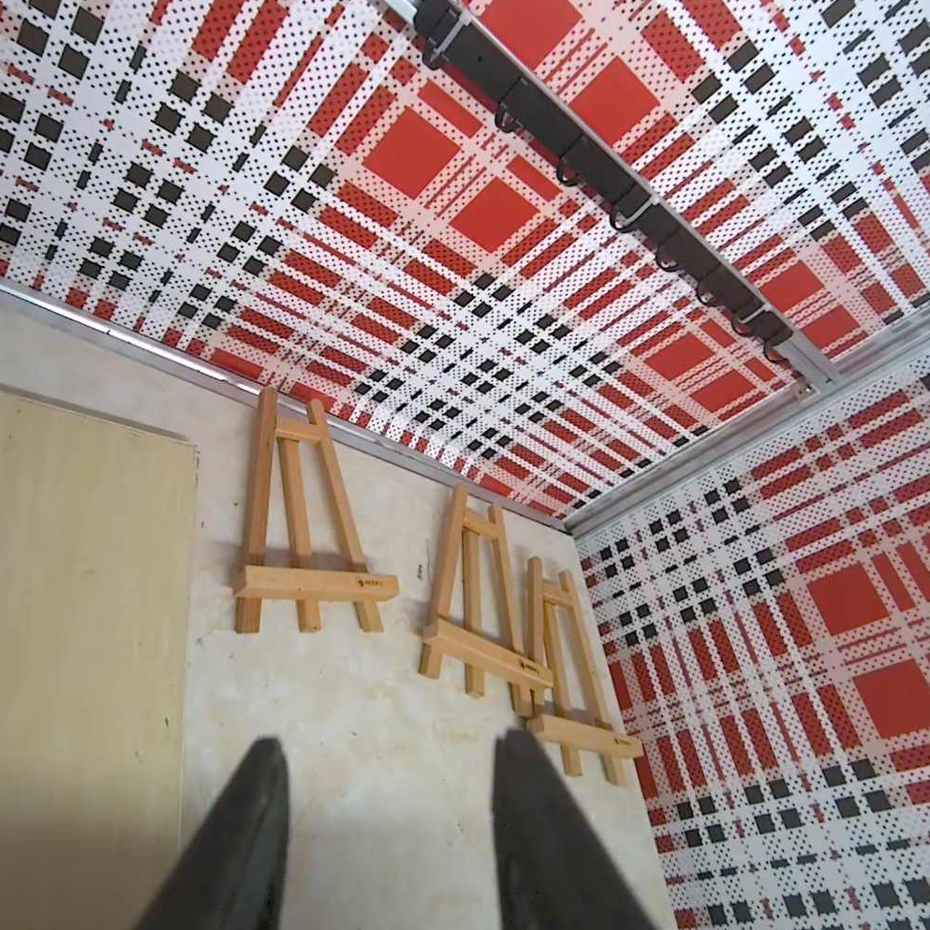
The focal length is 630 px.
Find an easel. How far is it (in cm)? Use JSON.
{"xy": [270, 583], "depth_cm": 61.0}
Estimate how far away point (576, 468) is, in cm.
105.2
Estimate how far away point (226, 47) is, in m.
0.514
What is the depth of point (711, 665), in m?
0.911
